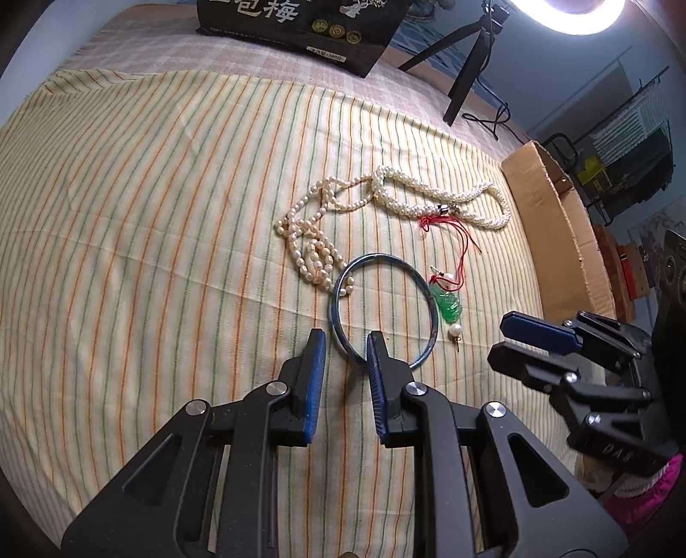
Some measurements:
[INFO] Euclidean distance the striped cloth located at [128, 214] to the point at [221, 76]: 14 cm
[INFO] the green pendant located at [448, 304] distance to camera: 17 cm
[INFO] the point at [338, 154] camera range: 18 cm
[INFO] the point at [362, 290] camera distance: 15 cm
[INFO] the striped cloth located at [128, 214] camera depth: 10 cm
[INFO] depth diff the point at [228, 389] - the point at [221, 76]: -6 cm
